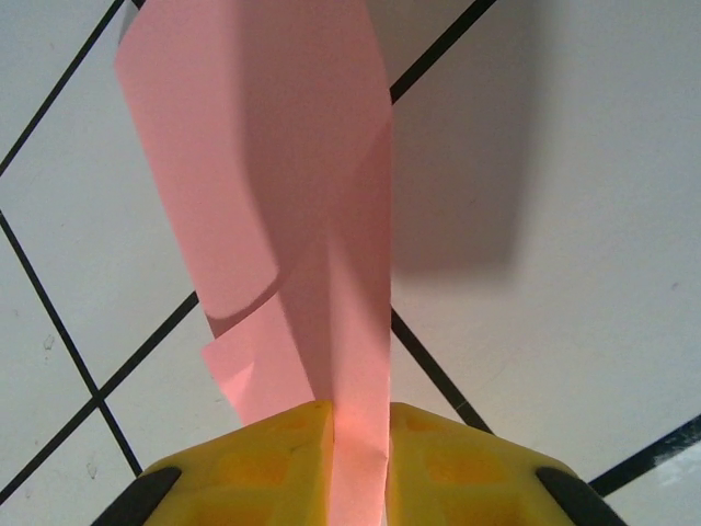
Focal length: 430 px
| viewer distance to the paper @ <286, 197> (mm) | 119 |
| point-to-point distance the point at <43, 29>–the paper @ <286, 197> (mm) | 130 |
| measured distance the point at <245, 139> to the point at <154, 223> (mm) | 43 |
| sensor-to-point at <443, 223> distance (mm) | 107 |
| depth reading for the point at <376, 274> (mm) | 109 |
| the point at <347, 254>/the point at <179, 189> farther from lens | point at <179, 189> |
